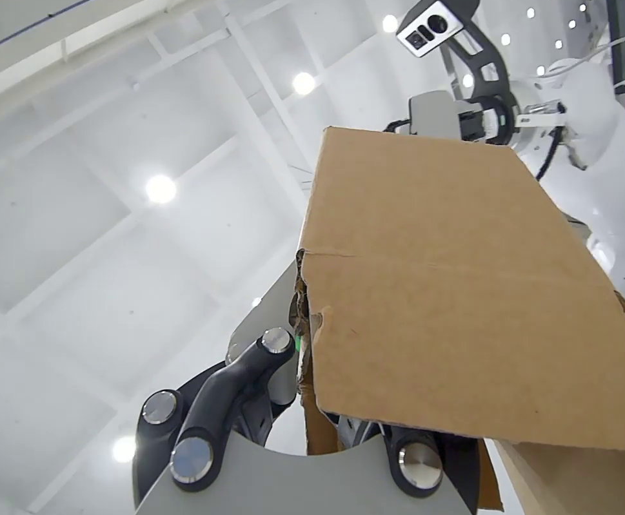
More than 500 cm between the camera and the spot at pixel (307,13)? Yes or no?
no
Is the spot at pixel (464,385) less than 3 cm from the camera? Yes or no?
no
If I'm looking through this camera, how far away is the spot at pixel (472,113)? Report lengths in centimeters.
It's roughly 25.8 cm from the lens.
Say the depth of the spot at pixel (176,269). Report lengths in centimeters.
Approximately 382.2 cm.
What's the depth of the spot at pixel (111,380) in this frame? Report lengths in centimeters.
That's 393.8 cm.
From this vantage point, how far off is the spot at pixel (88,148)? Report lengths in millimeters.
3181 mm from the camera.
